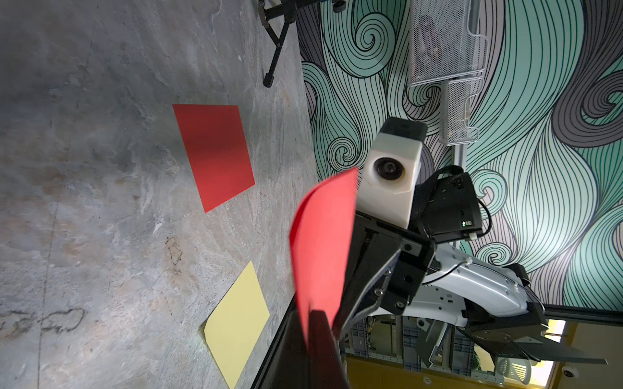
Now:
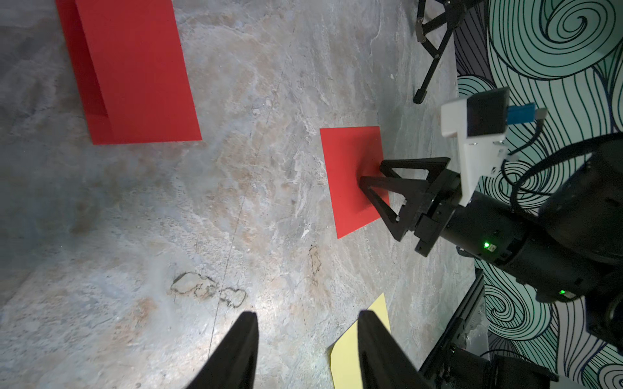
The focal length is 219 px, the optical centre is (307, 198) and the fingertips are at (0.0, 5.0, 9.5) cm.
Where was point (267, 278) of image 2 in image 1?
[114, 285]
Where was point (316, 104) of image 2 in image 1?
[150, 84]
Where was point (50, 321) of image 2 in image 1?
out of view
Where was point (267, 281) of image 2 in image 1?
[114, 288]
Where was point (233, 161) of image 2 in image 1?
[25, 160]
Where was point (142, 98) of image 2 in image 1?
out of view
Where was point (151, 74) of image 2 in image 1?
out of view
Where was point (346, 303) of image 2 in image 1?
[215, 281]
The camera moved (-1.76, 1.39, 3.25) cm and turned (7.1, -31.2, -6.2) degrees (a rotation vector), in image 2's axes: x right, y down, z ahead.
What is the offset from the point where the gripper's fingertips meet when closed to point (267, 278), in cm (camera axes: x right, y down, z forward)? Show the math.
In image 1: (114, 285)
Lens distortion: small
Corrected for the turn = (114, 285) rotated by (-7.1, 31.2, 6.2) degrees = (256, 280)
Shift in x = 256 − 267 = -11 px
Pixels from centre = 256 − 307 = -51 px
Depth = (focal length × move right − pixels from centre × move ahead) ÷ shift = (219 × (-1.76) − (-51) × 3.25) ÷ (-11) = (-385.44 − (-165.75)) ÷ (-11) = -219.69 ÷ (-11) = 20.0 cm
Right of the camera ≈ -3.6 cm
Down from the camera ≈ 6.9 cm
Offset = (right, down, depth) − fingertips = (-3.6, 6.9, 20.0) − (0.0, 5.0, 9.5) = (-3.6, 1.9, 10.5) cm
Between the fingers? no
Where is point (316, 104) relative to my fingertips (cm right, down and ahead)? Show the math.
In image 1: (150, 84)
Lens distortion: small
Corrected for the turn = (150, 84) rotated by (-7.1, 31.2, 6.2) degrees = (302, 126)
Shift in y = 126 − 104 = 22 px
Pixels from centre = 126 − 198 = -72 px
Depth = (focal length × move down − pixels from centre × move ahead) ÷ shift = (219 × 1.39 − (-72) × 3.25) ÷ 22 = (304.41 − (-234)) ÷ 22 = 538.41 ÷ 22 = 24.5 cm
Right of the camera ≈ 1.0 cm
Down from the camera ≈ -9.9 cm
Offset = (right, down, depth) − fingertips = (1.0, -9.9, 24.5) − (0.0, 5.0, 9.5) = (1.0, -14.9, 15.0) cm
Between the fingers? no
